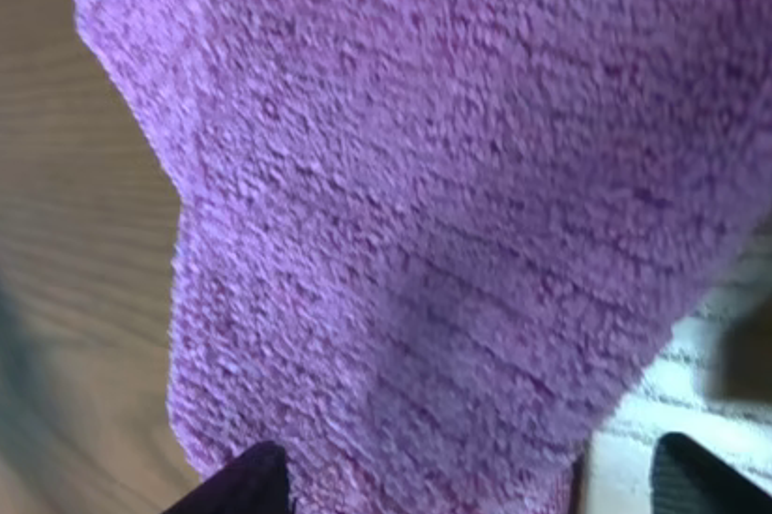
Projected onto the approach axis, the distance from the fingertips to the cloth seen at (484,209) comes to 22 millimeters.
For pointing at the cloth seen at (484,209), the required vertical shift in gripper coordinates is up.
